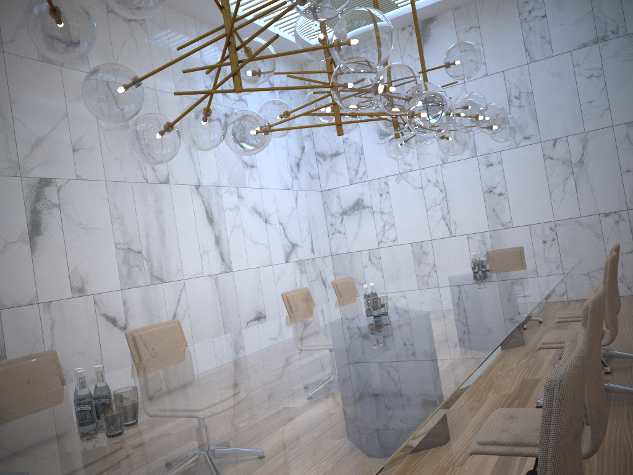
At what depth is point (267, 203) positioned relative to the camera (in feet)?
29.4

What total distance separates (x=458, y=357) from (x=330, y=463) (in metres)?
0.97

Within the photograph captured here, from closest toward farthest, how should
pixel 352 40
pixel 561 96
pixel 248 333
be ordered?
1. pixel 352 40
2. pixel 248 333
3. pixel 561 96

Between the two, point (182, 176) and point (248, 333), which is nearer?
point (248, 333)

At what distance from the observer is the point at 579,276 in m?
8.39

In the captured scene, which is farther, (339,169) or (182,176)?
(339,169)

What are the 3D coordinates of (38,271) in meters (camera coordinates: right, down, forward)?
(-2.73, 0.33, 5.38)

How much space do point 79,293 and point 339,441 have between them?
507 centimetres

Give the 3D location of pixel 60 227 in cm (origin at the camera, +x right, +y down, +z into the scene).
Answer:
(-264, -11, 565)

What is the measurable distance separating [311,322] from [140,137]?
173 centimetres

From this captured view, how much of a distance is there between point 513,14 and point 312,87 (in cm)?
718

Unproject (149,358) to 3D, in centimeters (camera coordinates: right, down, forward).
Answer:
(-111, 80, 362)

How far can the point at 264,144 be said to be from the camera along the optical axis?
3.38 metres

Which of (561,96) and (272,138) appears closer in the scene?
(561,96)

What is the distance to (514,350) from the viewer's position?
224 inches

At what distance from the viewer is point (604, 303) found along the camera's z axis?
208 cm

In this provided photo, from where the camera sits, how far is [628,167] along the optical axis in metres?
7.99

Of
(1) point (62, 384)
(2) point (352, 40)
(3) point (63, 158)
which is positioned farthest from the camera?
(3) point (63, 158)

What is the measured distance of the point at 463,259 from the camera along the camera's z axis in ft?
30.4

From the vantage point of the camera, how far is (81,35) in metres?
2.35

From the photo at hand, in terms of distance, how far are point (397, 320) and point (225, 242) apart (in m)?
4.94

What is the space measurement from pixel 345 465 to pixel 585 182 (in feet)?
27.1

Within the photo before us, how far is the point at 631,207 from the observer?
800 centimetres
